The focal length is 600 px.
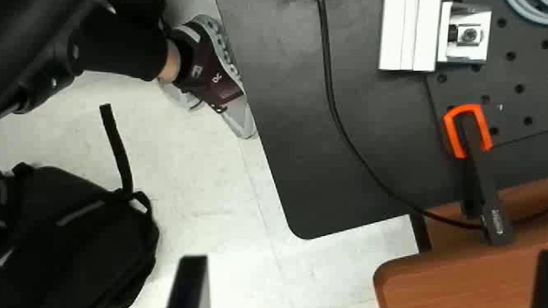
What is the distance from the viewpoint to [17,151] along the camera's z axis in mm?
1436

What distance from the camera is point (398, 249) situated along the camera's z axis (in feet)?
4.34

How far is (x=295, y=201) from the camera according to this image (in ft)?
1.70

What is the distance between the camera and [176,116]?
1.36m

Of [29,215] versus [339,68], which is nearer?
[339,68]

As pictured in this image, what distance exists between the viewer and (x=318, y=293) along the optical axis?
1.37m

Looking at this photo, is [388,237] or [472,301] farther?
[388,237]

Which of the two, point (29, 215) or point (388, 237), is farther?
point (388, 237)

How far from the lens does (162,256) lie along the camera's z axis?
1420 millimetres

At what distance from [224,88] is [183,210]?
0.33 meters

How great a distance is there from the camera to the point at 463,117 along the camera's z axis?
1.518ft

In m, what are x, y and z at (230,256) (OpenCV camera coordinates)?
(-0.101, 0.242, 1.394)

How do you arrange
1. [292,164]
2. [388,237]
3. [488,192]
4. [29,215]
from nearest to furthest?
[488,192], [292,164], [29,215], [388,237]

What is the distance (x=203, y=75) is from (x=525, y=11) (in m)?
0.82

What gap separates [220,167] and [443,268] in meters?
0.94

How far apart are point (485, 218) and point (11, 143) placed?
4.126ft

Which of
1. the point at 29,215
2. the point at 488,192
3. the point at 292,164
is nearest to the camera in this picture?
the point at 488,192

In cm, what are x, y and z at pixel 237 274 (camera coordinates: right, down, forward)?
(-8.6, 28.6, 139.8)

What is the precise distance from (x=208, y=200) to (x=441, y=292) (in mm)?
960

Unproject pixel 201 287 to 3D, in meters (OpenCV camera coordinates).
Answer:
(-0.017, 0.031, 0.137)

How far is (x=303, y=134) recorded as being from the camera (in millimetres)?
508

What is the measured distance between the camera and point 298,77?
1.642 feet

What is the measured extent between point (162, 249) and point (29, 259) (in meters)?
0.40
